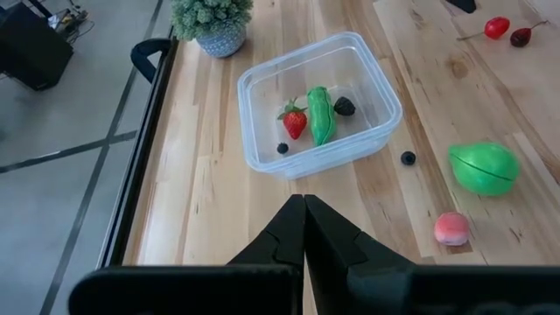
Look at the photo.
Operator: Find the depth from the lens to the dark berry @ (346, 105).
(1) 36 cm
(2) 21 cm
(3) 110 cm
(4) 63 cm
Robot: (1)
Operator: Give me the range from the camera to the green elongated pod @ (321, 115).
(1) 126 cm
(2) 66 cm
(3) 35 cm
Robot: (3)
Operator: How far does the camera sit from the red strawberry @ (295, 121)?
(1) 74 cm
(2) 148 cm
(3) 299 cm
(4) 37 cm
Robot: (4)
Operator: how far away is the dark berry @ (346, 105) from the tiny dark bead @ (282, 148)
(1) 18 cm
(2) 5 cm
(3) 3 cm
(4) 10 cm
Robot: (4)
